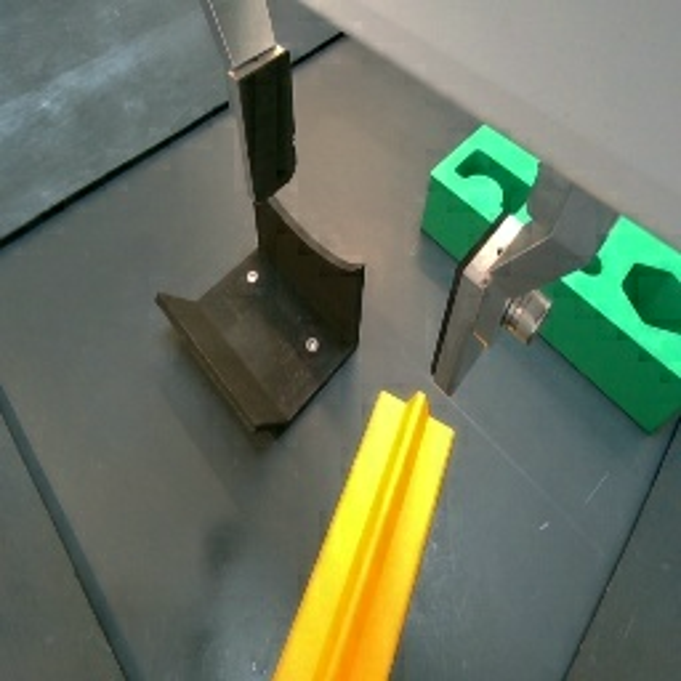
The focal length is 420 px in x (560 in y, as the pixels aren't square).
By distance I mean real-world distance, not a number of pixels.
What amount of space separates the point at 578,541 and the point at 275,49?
11.42 inches

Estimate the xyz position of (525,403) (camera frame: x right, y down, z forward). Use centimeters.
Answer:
(15.1, 3.7, 32.4)

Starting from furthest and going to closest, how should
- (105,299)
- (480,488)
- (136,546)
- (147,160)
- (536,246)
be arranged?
(147,160)
(105,299)
(480,488)
(136,546)
(536,246)

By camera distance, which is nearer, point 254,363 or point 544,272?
point 544,272

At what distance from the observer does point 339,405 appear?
1.050 feet

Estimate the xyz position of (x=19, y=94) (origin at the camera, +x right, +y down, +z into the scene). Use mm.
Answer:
(-295, -174, 388)

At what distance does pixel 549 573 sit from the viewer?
0.27 metres

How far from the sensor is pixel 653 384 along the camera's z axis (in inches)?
11.57

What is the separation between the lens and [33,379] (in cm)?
32.5

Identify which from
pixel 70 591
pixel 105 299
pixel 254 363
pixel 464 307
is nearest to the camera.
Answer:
pixel 464 307

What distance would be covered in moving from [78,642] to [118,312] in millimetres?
196

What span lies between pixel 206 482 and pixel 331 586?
0.11 metres

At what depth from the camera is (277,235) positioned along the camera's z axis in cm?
34.2

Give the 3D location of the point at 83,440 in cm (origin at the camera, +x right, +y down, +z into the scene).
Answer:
(-18.3, 5.5, 30.3)

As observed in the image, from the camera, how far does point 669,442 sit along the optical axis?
309 mm

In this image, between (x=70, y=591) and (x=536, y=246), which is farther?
(x=70, y=591)

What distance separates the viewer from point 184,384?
32.6cm

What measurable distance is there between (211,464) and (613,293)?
12.28 inches

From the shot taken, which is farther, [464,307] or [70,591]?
[70,591]

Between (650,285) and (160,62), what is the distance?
499 millimetres

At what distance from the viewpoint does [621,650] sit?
231mm

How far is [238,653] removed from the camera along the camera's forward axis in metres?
0.25

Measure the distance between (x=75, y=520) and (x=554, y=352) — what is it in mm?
375
